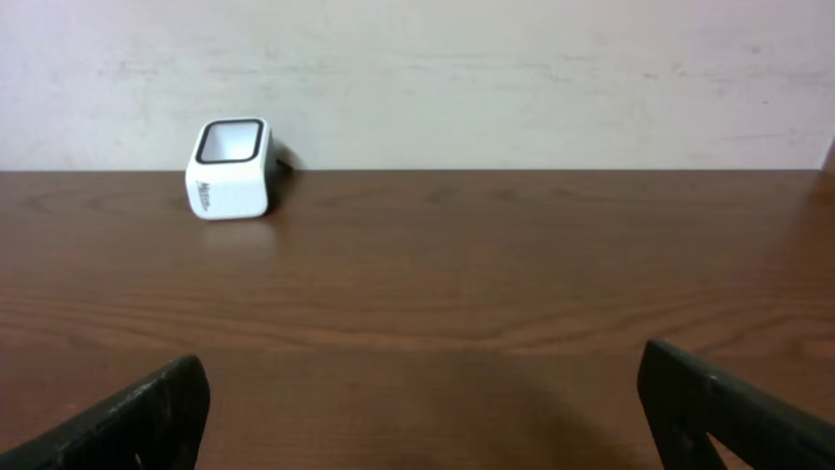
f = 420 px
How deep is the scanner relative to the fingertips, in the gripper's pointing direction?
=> About 37.8 cm.
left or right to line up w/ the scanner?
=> Left.
